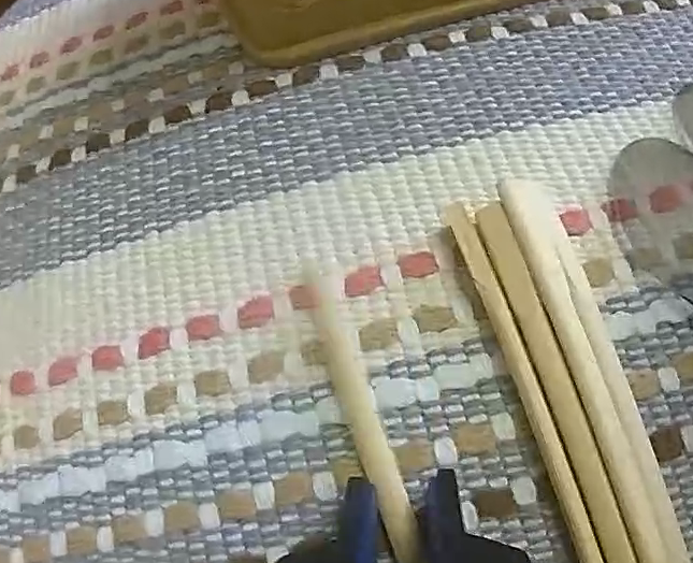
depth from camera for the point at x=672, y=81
Around 0.169 m

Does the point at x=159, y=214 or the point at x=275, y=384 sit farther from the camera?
The point at x=159, y=214

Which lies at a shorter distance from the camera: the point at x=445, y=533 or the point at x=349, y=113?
The point at x=445, y=533

